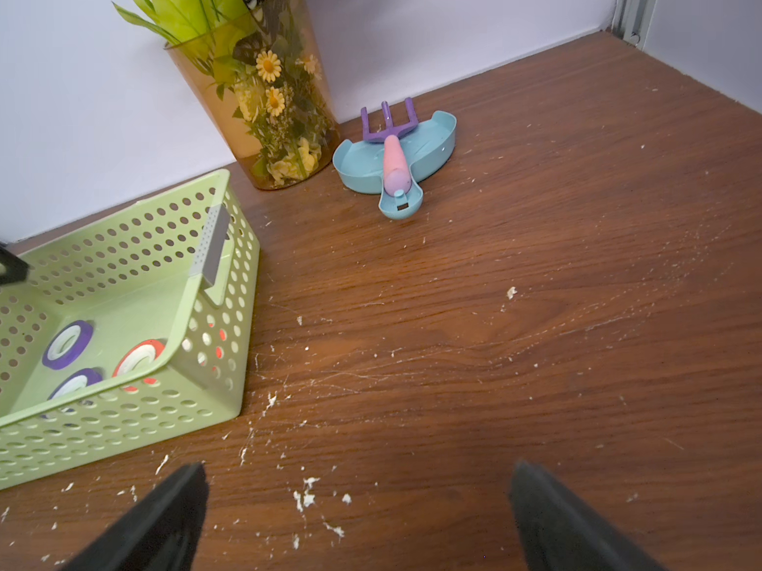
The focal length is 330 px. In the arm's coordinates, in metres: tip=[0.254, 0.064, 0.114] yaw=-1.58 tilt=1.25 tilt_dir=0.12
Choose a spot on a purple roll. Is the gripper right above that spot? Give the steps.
Purple roll: at (72, 338)
Going straight down, the gripper lands at: (413, 551)
Offset right in the picture ~ -0.363 m
Offset up in the picture ~ 0.197 m
Picture right, in the arm's axes = (cos(yaw), sin(yaw)) = (cos(-1.58), sin(-1.58)) = (-0.009, -1.000)
Picture up, in the arm's axes = (-sin(yaw), cos(yaw)) = (1.000, -0.009)
Move = offset right * picture right + offset up * picture up = -0.363 * (-0.009, -1.000) + 0.197 * (1.000, -0.009) = (0.200, 0.361) m
Goal = tip + move = (0.254, 0.064) + (0.200, 0.361) = (0.454, 0.425) m
Length of the move = sqrt(0.200**2 + 0.361**2) = 0.413 m
Lined up (within 0.02 m)? 0.413 >= 0.02, so no
